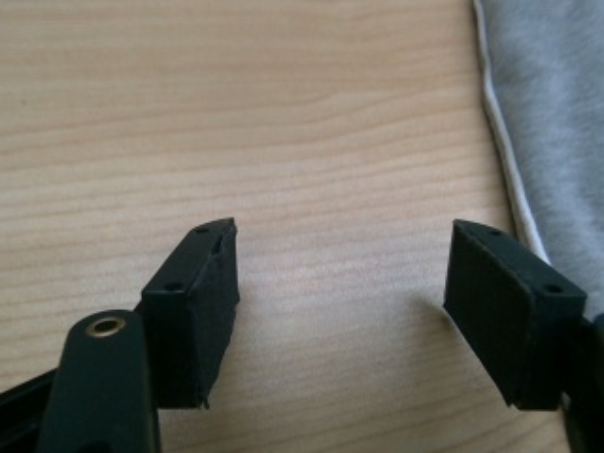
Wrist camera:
Along the camera's viewing axis, the point at (327,370) is 10 centimeters out.
The depth at the point at (463,146) is 14 centimeters.
The point at (4,99) is at a depth of 14 centimeters.
The z-distance from the camera to the point at (218,51) is 16 centimeters.
A string stretched from the point at (218,51) to the point at (463,146) would measure 10 centimeters.
From where the picture was taken, the point at (548,108) is about 15 centimeters away.
